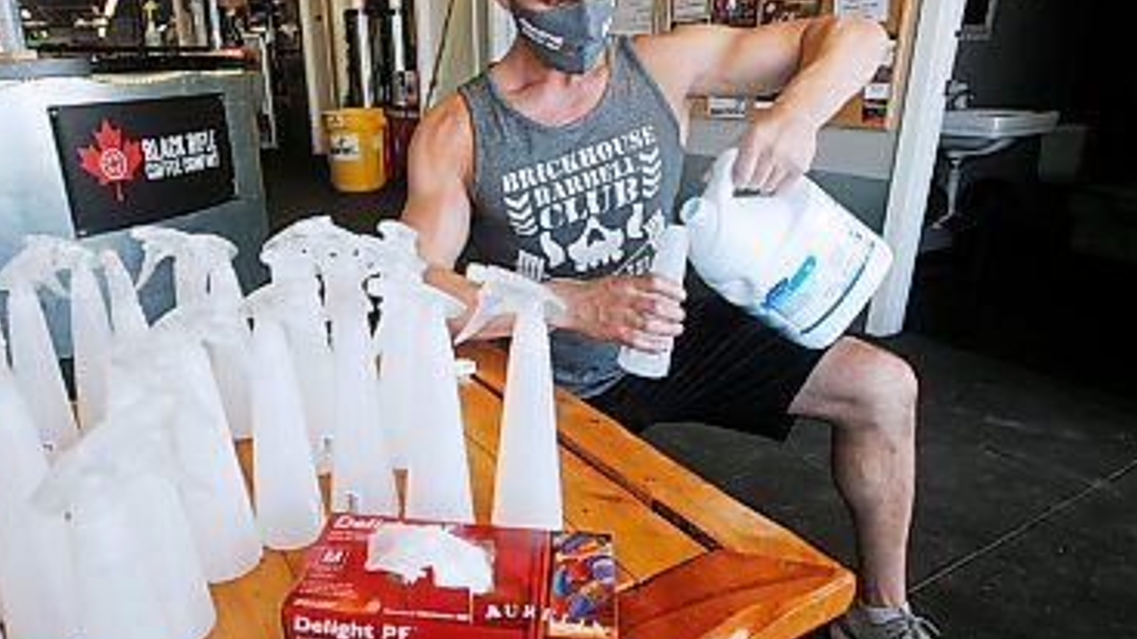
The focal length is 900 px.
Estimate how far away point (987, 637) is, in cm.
142.3
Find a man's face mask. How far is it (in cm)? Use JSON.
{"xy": [566, 32], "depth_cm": 125.2}
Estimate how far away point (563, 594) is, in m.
0.64
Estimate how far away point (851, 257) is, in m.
1.02
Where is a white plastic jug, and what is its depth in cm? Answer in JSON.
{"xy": [786, 254], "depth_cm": 99.1}
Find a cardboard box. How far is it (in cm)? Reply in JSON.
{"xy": [461, 625], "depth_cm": 61.6}
